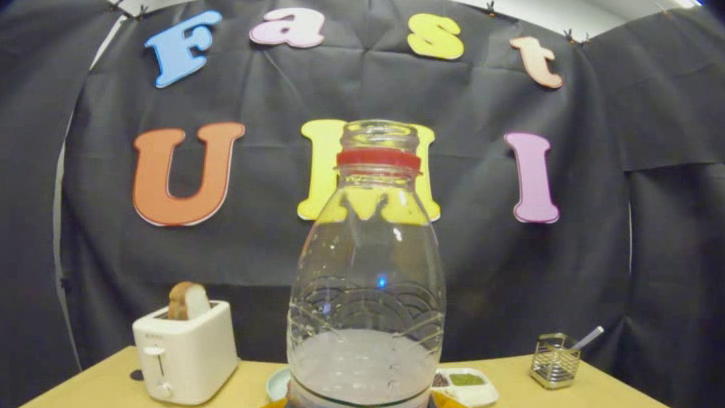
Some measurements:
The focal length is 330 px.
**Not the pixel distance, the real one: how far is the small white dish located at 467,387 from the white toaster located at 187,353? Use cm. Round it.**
49 centimeters

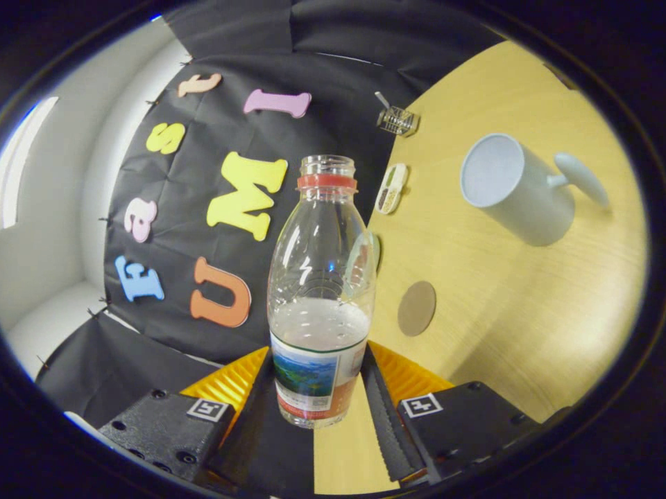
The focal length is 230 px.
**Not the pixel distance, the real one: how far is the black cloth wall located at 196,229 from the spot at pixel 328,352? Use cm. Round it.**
98 centimeters

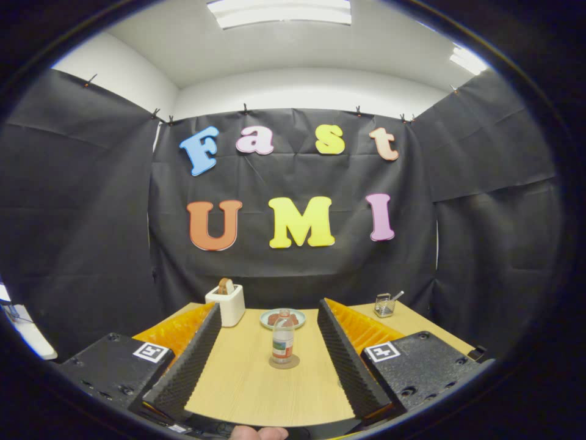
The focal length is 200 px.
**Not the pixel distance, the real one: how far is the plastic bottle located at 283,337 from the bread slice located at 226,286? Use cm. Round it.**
41 centimeters

